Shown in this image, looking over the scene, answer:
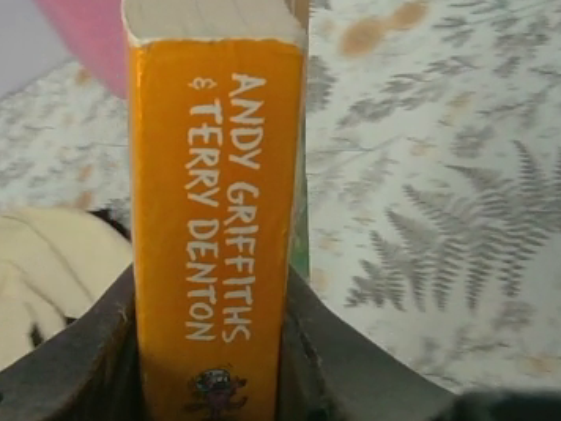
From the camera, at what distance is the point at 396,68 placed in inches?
19.98

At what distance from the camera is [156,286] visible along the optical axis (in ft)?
0.305

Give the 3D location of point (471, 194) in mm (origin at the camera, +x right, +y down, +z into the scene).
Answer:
(115, -10, 427)

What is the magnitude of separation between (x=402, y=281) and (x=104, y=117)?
1.372ft

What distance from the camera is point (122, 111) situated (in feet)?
2.313

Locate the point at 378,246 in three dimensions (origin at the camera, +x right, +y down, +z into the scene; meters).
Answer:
(0.062, 0.023, 0.449)

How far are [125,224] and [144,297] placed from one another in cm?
53.4

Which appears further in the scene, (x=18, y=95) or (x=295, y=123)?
(x=18, y=95)

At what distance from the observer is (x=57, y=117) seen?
30.90 inches

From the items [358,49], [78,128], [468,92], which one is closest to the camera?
[468,92]

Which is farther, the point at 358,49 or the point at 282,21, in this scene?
the point at 358,49

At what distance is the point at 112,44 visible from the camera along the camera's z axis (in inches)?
25.75

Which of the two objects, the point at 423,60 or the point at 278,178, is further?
the point at 423,60

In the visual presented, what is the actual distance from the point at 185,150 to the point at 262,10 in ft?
0.067

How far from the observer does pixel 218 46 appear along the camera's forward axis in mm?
79

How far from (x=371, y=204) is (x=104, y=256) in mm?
210

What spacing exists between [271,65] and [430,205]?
37.2cm

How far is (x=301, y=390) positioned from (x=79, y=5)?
2.035 ft

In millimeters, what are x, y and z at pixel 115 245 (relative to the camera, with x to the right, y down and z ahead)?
(-130, 27, 528)

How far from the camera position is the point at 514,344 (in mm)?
374

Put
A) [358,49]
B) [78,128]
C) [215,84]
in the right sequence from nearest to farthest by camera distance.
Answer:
[215,84] → [358,49] → [78,128]

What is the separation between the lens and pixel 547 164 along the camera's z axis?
0.408m

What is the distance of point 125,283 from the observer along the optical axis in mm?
120
